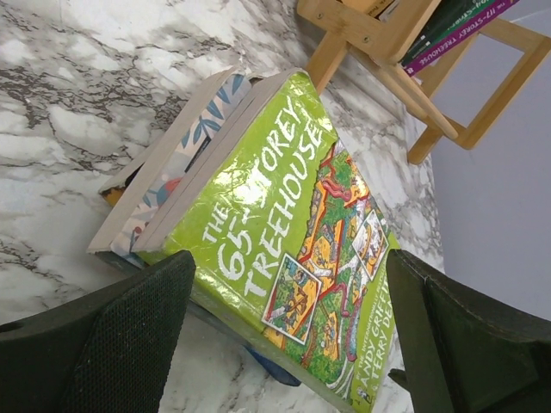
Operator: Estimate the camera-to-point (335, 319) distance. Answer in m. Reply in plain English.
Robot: It's about 0.231 metres away.
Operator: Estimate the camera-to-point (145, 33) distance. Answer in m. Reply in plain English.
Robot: It's about 0.263 metres away.
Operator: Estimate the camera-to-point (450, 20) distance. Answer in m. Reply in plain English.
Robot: It's about 0.357 metres away.
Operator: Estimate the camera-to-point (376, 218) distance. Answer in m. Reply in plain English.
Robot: It's about 0.276 metres away.
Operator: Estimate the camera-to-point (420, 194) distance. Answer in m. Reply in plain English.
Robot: It's about 0.696 metres away.
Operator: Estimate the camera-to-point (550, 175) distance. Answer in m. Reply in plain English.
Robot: It's about 0.683 metres away.
